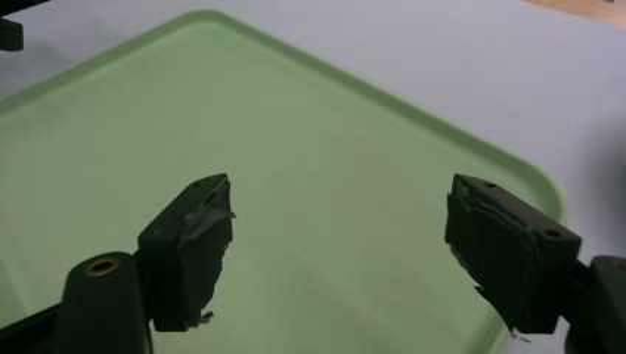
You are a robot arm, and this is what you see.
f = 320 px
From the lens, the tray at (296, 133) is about 240 mm away.
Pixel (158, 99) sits 274 mm from the camera.
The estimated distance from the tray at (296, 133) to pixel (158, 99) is 129 mm.
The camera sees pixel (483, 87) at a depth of 263 mm.
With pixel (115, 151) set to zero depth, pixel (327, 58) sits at 60 mm.
